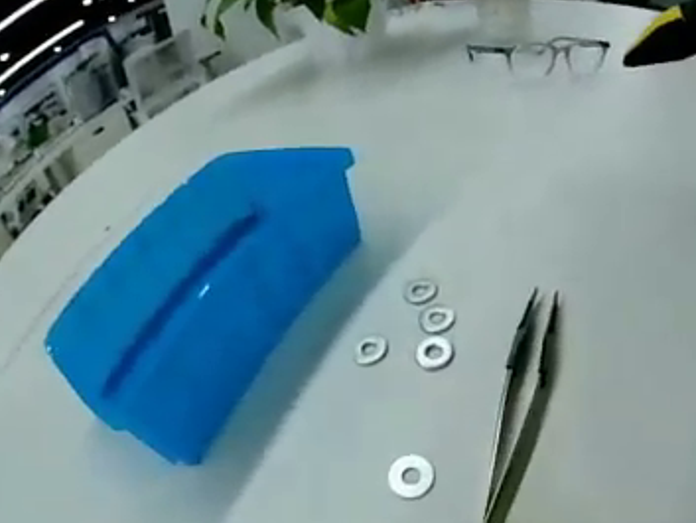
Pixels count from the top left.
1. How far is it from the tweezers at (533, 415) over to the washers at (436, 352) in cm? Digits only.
4.8
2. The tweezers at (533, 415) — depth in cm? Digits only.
12.9
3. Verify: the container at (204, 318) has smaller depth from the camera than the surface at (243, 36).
Yes.
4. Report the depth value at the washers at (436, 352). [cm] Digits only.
16.4
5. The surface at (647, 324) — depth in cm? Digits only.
14.0
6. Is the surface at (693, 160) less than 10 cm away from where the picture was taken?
No.
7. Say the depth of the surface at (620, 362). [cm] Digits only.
13.2
